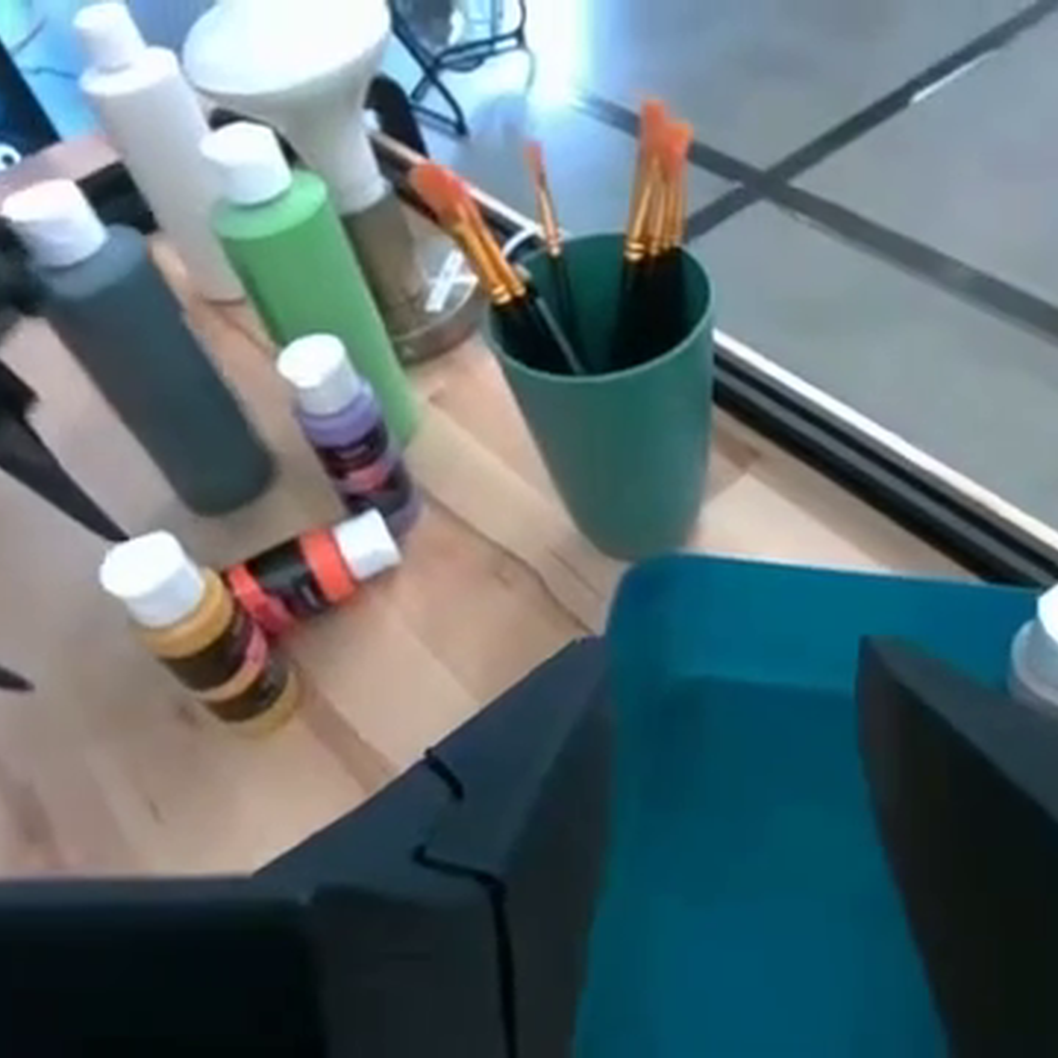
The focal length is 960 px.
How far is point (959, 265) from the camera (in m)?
1.834
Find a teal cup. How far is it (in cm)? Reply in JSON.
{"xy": [627, 386], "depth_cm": 32.7}
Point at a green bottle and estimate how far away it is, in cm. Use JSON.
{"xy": [304, 248], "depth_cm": 39.2}
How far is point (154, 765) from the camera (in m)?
0.386
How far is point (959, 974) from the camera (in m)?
0.082
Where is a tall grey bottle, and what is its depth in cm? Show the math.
Position in the image: (145, 327)
Edge pixels: (38, 183), (231, 509)
Apparent span = sqrt((231 - 38)^2 + (509 - 183)^2) = 379 px
Real span: about 16.3 cm
Depth = focal length * real span / apparent span = 960 * 16.3 / 379 = 41.3 cm
